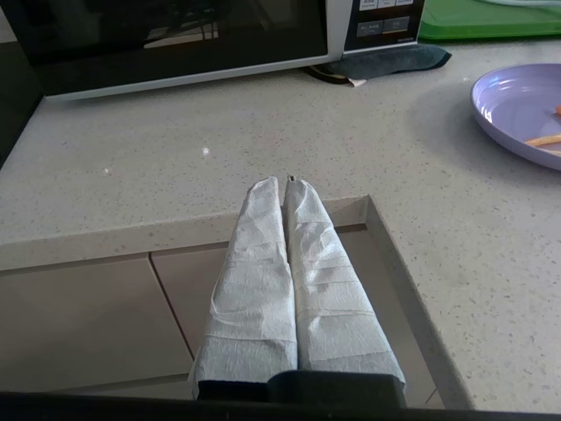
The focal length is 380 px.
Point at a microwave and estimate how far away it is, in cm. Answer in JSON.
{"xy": [107, 47], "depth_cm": 44.1}
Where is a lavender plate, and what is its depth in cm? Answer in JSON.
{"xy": [520, 92], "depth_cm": 41.1}
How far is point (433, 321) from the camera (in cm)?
25.1
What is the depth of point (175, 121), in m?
0.45
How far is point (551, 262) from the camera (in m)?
0.27
